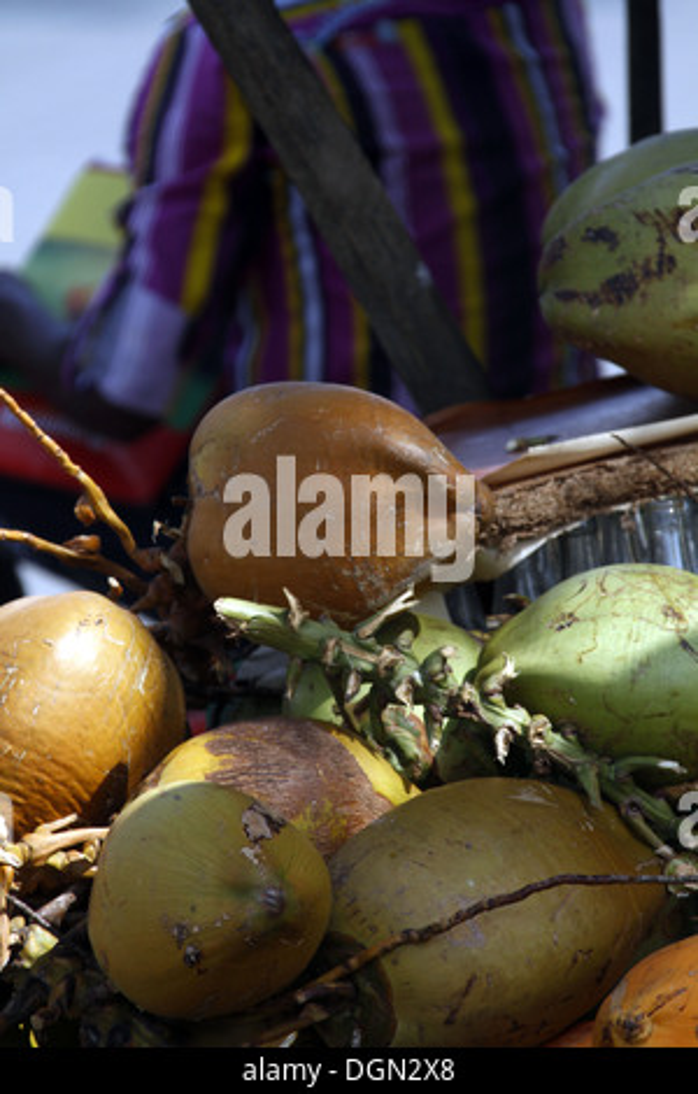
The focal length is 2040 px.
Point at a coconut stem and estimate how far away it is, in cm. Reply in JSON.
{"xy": [359, 669], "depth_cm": 138.9}
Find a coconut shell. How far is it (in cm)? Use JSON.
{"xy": [315, 450], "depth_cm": 149.9}
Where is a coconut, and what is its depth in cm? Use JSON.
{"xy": [205, 901], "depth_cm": 119.9}
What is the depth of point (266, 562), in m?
1.49
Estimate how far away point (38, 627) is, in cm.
147.6
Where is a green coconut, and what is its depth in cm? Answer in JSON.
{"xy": [499, 943], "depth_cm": 127.0}
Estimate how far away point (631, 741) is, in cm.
139.8
